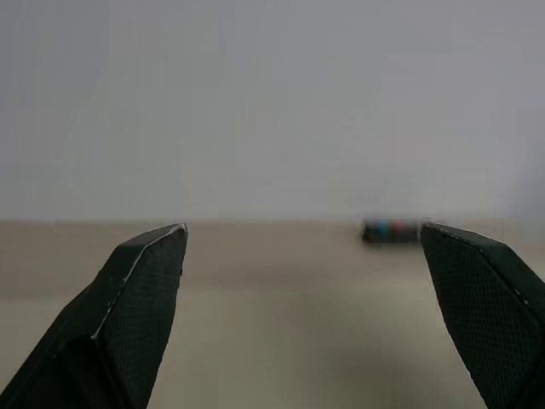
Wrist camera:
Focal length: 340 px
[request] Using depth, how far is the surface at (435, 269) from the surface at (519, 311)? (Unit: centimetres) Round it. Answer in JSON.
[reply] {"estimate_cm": 3}
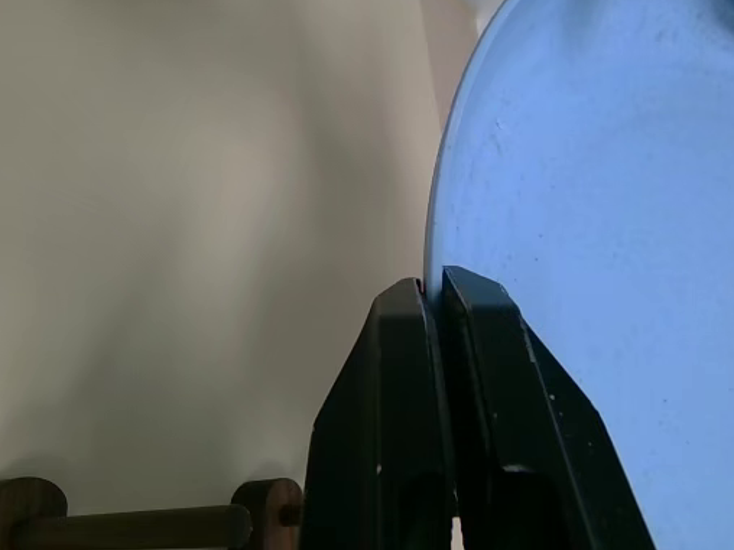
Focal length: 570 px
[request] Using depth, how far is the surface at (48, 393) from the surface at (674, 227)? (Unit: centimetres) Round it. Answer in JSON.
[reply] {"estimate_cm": 19}
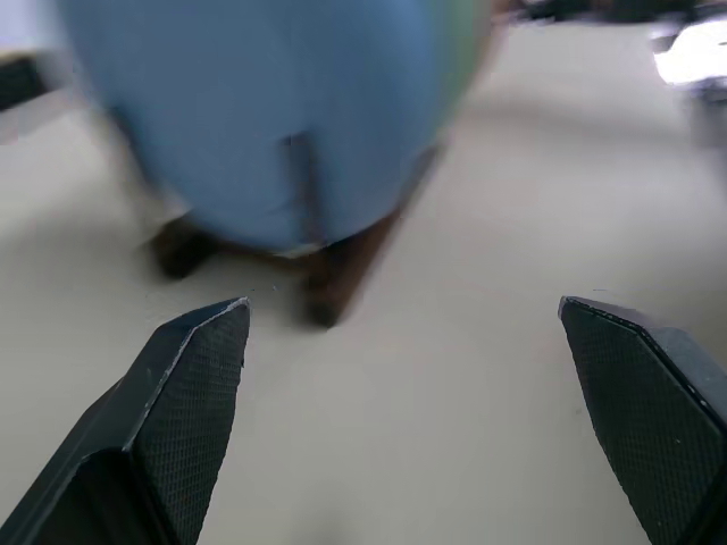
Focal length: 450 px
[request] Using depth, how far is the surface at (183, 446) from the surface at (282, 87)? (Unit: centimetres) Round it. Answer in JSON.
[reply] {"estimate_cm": 14}
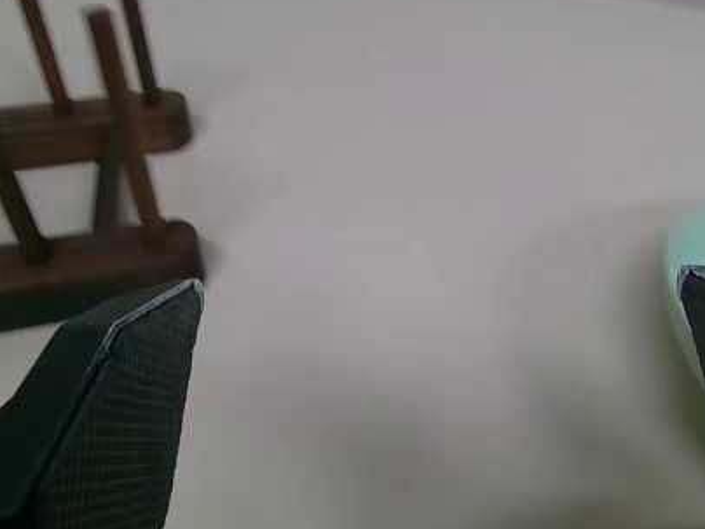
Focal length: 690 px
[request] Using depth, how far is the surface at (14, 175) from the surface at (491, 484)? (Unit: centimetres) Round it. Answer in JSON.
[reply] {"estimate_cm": 16}
